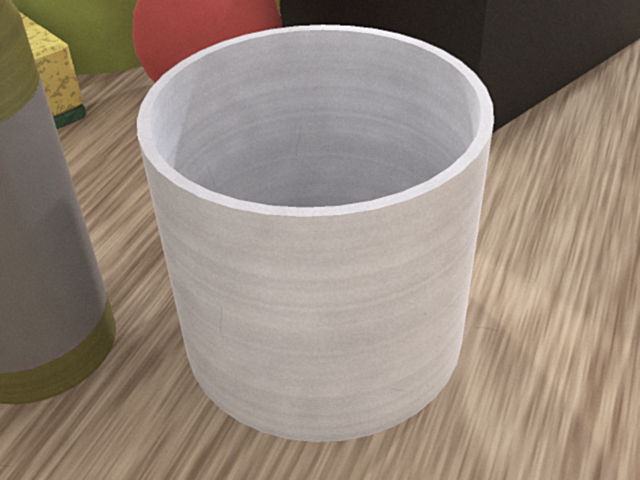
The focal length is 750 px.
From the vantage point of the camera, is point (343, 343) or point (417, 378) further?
point (417, 378)

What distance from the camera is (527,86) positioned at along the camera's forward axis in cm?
32.9

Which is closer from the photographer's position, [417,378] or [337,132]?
[417,378]

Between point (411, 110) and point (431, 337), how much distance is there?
2.81 inches

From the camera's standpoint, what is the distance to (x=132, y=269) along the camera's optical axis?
27.1 cm

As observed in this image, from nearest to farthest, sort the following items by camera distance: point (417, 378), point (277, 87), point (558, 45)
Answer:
point (417, 378) < point (277, 87) < point (558, 45)

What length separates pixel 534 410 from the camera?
22.1 cm

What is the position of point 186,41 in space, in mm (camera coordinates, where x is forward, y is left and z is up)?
(311, 55, 82)

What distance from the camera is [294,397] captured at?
7.96 inches

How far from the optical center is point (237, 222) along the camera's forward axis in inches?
6.49

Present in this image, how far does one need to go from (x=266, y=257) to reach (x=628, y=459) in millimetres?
119

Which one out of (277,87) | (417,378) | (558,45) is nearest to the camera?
(417,378)

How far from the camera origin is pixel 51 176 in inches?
7.70

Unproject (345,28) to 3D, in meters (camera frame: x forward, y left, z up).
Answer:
(0.225, -0.008, 0.063)

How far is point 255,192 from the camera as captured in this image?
257mm

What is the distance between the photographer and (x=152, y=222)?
0.953ft

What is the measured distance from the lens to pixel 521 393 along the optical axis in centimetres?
22.5

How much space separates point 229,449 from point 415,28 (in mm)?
187

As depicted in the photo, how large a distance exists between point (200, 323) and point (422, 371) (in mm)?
62

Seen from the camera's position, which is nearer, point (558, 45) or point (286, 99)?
point (286, 99)

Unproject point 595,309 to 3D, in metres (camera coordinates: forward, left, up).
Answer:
(0.250, -0.091, -0.023)

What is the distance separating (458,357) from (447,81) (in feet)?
0.28

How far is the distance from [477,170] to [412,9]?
149 mm
